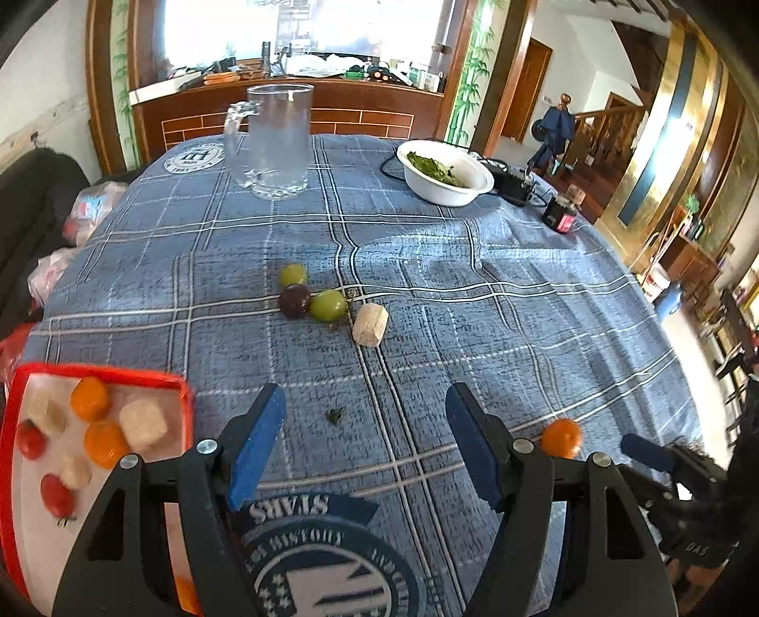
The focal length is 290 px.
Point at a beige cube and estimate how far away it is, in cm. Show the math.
Position in the image: (370, 324)
Edges: (363, 346), (376, 303)
Size in pixels = sqrt((376 - 363)^2 + (346 - 303)^2) = 45 px
Physical size: about 3.5 cm
Distance from the camera = focal length * physical size / size in pixels = 290 * 3.5 / 45 = 22.6 cm
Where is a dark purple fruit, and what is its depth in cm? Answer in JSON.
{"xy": [294, 300], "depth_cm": 22.6}
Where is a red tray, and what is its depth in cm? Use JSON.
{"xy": [183, 394], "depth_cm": 15.4}
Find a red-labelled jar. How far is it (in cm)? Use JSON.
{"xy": [562, 216], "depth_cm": 40.9}
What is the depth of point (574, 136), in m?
2.025
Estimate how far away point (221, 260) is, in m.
0.239
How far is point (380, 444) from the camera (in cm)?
18.4
